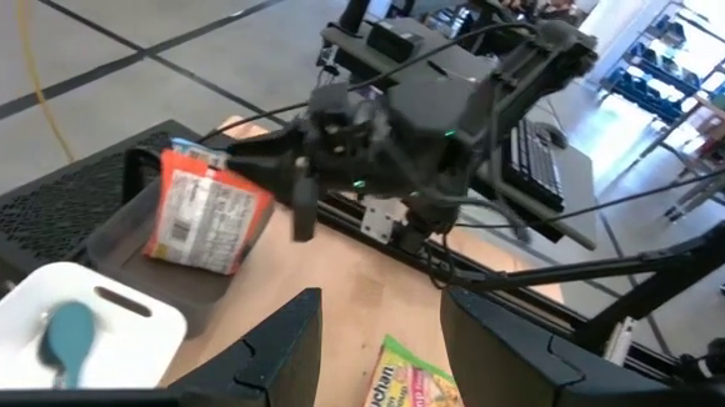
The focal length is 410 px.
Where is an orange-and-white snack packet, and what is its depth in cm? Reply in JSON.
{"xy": [203, 219], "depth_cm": 44.6}
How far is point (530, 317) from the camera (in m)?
0.693
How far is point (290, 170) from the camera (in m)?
0.392
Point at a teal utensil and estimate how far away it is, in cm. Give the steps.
Pixel: (68, 336)
Edge pixels: (44, 334), (90, 351)
Span in the image = sqrt((90 - 44)^2 + (351 - 334)^2) = 49 px
True span ≈ 4.2 cm
Depth = focal length * true span / span in the image = 410 * 4.2 / 49 = 35.1 cm
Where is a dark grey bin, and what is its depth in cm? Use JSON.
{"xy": [144, 237], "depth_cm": 49.5}
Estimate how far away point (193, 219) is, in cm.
44.4
